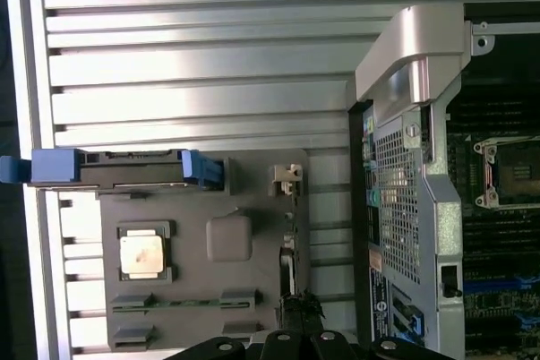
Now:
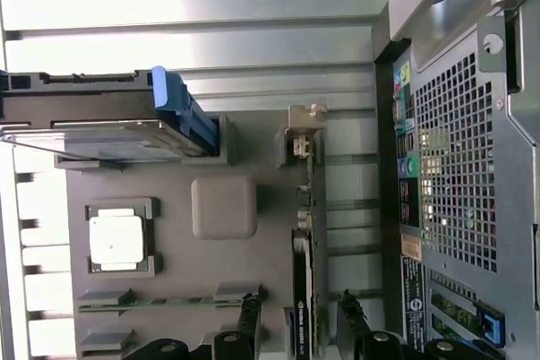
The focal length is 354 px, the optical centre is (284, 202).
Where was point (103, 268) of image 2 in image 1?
[131, 276]
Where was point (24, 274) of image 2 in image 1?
[66, 281]
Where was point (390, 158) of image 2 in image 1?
[360, 188]
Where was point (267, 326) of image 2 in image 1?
[262, 322]
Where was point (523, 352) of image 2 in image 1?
[432, 340]
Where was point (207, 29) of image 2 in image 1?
[213, 83]
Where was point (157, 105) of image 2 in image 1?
[185, 175]
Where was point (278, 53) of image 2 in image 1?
[271, 102]
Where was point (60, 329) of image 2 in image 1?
[94, 325]
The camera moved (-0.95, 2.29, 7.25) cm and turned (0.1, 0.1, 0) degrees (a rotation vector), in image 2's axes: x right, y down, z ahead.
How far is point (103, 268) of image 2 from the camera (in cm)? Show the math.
Match in image 1: (131, 276)
Lens distortion: small
Corrected for the turn = (131, 276) rotated by (-0.1, -0.1, 0) degrees = (130, 277)
Shift in x = 130 - 103 = 27 px
Pixels from centre = 130 - 284 = -154 px
Depth = (focal length * move right - pixels from centre * move ahead) / shift = (354 * (-0.95) - (-154) * 7.25) / 27 = (-336.3 - (-1116.5)) / 27 = 780.2 / 27 = 28.9 cm
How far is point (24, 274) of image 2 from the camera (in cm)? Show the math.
Match in image 1: (66, 281)
Lens distortion: small
Corrected for the turn = (66, 281) rotated by (-0.1, -0.1, 0) degrees = (65, 282)
Shift in x = 65 - 24 = 41 px
Pixels from centre = 65 - 284 = -219 px
Depth = (focal length * move right - pixels from centre * move ahead) / shift = (354 * (-0.95) - (-219) * 7.25) / 41 = (-336.3 - (-1587.75)) / 41 = 1251.45 / 41 = 30.5 cm
